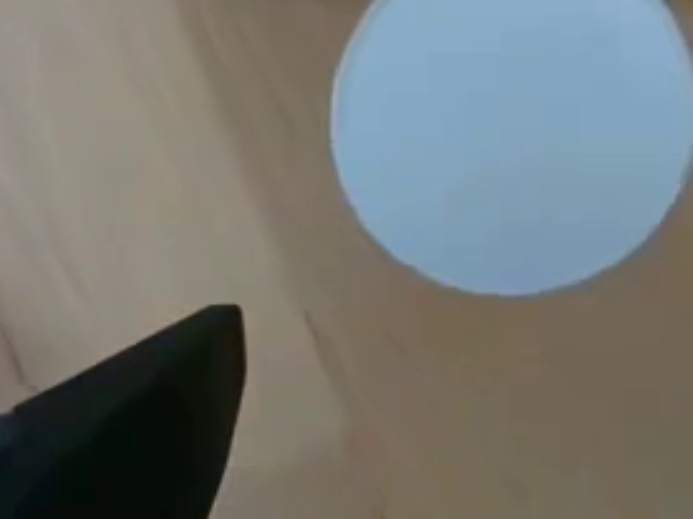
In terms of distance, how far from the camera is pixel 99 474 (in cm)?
7.4

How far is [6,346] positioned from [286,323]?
0.07 m

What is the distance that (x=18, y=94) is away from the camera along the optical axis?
0.642ft

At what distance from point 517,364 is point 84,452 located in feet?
0.35

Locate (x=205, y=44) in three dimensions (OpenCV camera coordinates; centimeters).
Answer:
(-3.0, -4.7, 18.1)

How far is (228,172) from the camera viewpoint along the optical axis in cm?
18.1

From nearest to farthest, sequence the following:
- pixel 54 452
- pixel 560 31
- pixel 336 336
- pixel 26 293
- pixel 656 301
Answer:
pixel 54 452 → pixel 560 31 → pixel 656 301 → pixel 336 336 → pixel 26 293

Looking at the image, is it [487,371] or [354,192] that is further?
[487,371]

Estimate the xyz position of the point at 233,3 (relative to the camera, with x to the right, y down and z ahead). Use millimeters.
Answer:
(-24, -56, 179)

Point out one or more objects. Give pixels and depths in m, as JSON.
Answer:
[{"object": "white cap", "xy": [515, 109], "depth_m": 0.095}]

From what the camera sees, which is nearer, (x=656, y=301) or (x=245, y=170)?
(x=656, y=301)

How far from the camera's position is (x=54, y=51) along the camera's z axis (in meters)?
0.19

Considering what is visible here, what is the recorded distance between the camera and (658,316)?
0.15 m

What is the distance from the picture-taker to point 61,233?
19.4 cm

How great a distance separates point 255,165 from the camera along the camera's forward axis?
0.586 feet

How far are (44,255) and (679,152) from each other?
5.90 inches

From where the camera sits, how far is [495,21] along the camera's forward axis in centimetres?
9.6

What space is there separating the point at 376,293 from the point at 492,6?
0.280 feet
